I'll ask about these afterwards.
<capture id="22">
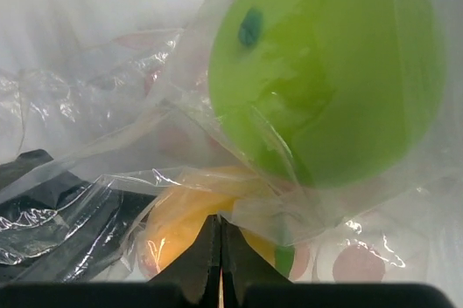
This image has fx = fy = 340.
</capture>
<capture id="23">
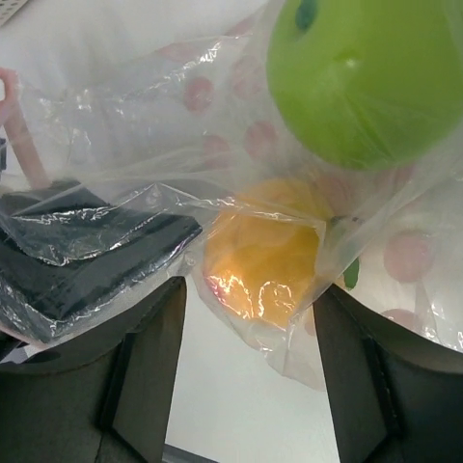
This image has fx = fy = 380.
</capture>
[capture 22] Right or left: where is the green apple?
Right
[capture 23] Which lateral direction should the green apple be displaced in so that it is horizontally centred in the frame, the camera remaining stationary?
Left
